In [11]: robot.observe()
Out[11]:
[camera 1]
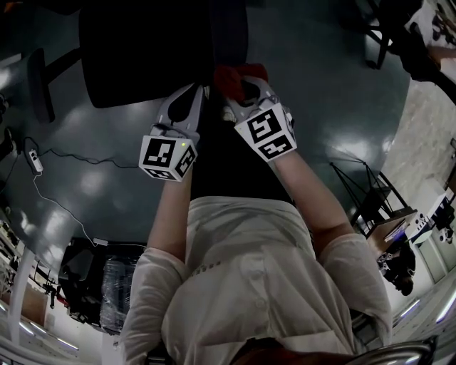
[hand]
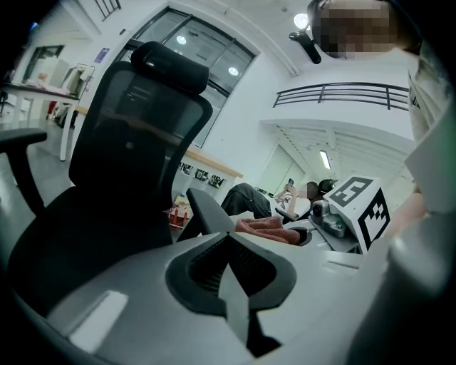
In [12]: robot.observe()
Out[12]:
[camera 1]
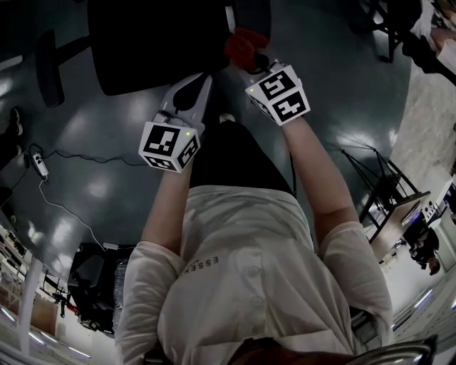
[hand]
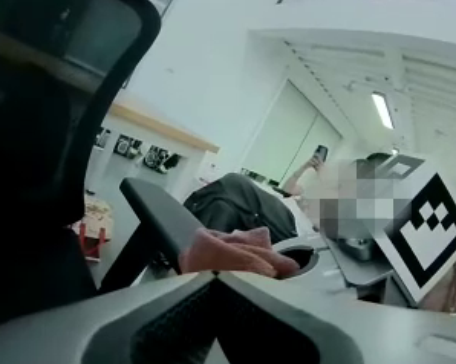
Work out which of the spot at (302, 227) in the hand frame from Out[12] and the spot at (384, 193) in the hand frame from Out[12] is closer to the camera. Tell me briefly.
Pretty sure it's the spot at (384, 193) in the hand frame from Out[12].
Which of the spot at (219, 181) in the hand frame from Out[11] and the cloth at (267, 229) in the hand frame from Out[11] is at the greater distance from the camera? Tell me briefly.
The spot at (219, 181) in the hand frame from Out[11] is the farther one.
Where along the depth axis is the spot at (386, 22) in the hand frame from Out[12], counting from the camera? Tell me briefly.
About 167 cm from the camera.
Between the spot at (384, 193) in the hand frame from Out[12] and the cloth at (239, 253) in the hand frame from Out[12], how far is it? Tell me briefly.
Roughly 11 cm in a straight line.
